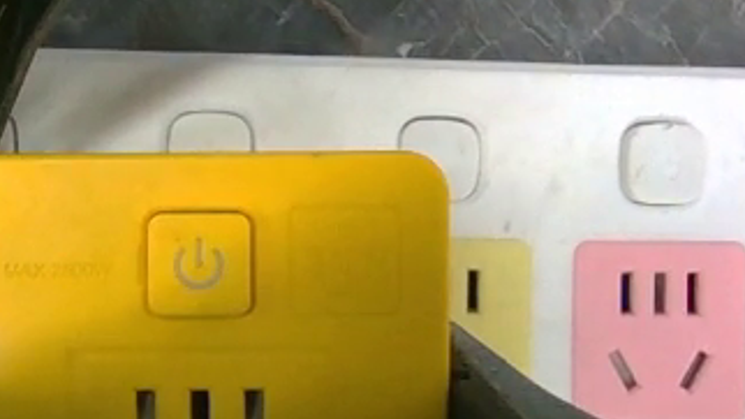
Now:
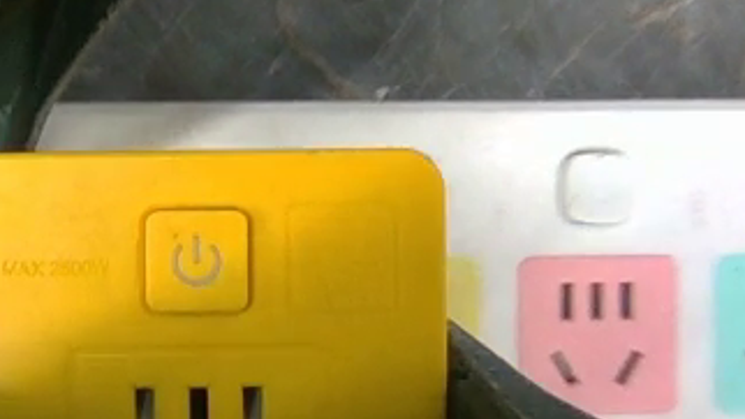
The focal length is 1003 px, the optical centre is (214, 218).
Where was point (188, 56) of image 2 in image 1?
[187, 3]
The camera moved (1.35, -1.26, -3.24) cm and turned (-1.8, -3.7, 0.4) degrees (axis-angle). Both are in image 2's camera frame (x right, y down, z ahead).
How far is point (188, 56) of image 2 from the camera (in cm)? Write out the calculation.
Match in image 1: (187, 3)
Lens distortion: small
Without the rotation = (187, 3) rotated by (1.8, 3.7, -0.4) degrees = (250, -30)
Shift in y = -30 − 56 = -86 px
Pixels from centre = -30 − 218 = -248 px
Depth = (focal length × move down − pixels from centre × move ahead) ÷ shift = (1003 × (-1.26) − (-248) × (-3.24)) ÷ (-86) = (-1263.78 − 803.52) ÷ (-86) = -2067.3 ÷ (-86) = 24.0 cm
